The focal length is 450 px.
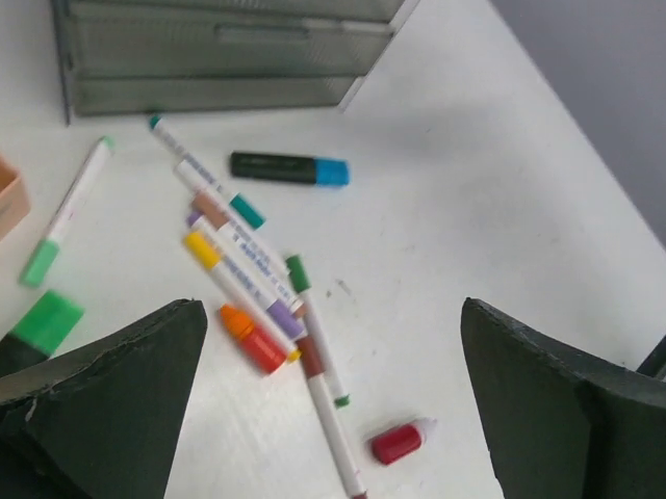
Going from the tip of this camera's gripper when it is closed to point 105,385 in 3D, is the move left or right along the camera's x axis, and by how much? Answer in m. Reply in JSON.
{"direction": "left", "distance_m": 0.043}

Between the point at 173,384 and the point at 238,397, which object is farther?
the point at 238,397

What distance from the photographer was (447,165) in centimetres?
49.2

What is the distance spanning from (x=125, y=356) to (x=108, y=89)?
0.304 meters

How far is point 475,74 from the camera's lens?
0.585m

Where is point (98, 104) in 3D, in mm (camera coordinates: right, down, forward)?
(-178, -110, 342)

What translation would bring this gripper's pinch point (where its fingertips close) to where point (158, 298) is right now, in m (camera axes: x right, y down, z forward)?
(-0.119, 0.014, 0.162)

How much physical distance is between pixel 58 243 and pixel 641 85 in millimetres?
749

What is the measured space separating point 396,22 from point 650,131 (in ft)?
1.650

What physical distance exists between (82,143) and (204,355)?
0.590 ft

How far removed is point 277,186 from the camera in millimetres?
389

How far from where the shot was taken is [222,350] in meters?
0.315

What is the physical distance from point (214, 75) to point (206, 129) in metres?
0.046

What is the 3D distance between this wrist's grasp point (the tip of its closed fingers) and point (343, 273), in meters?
0.233

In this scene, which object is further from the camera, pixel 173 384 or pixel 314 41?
pixel 314 41

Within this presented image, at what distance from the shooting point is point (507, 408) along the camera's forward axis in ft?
0.356

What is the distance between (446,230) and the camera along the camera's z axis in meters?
0.453

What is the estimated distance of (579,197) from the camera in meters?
0.574

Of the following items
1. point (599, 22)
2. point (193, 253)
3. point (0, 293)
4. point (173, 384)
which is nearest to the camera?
point (173, 384)

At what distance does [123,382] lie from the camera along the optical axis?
0.094m

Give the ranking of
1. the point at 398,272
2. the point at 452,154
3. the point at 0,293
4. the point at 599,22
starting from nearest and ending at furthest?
the point at 0,293, the point at 398,272, the point at 452,154, the point at 599,22

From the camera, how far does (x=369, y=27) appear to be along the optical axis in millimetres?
367

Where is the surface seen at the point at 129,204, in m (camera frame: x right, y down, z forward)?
(-0.148, -0.033, 0.329)

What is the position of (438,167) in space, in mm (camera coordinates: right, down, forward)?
(114, -88, 485)

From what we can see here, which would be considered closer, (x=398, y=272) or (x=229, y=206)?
(x=229, y=206)

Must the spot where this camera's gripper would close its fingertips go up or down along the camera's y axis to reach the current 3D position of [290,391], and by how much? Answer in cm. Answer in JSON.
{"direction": "down", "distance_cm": 8.2}

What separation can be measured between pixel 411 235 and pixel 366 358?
0.433 ft
